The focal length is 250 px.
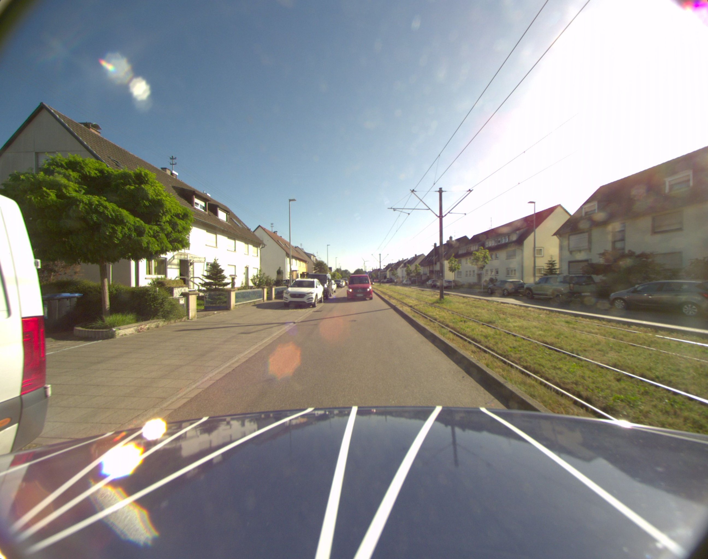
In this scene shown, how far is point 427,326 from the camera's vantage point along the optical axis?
8.24 metres

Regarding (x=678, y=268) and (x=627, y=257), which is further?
(x=627, y=257)

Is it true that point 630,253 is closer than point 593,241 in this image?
Yes

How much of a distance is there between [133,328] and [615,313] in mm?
19122

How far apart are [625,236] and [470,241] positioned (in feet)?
116

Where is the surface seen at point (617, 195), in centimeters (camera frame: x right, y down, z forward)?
(2549, -847, 2415)

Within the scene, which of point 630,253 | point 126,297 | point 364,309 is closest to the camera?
point 126,297

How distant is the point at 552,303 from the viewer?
16273 millimetres

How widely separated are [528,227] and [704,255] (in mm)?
20786

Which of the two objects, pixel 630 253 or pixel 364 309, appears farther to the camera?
pixel 630 253

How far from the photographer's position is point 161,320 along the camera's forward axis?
7.81 metres

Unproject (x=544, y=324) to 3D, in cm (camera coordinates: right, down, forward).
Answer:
(647, 145, 850)

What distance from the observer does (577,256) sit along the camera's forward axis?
25.9 metres

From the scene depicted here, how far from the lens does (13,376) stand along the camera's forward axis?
1.81 m

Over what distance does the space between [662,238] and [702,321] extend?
47.5ft

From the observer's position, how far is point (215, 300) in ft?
41.3

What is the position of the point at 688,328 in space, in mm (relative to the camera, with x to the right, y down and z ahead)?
(10515, 1459, 7842)

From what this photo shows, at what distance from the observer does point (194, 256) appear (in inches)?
678

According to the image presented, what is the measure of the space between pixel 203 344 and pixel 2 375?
501cm

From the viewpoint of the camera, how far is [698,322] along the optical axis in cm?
938

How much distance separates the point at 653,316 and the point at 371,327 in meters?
12.4

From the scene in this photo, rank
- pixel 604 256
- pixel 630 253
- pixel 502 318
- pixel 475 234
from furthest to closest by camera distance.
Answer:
pixel 475 234
pixel 604 256
pixel 630 253
pixel 502 318

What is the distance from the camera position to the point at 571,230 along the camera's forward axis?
26.0 meters
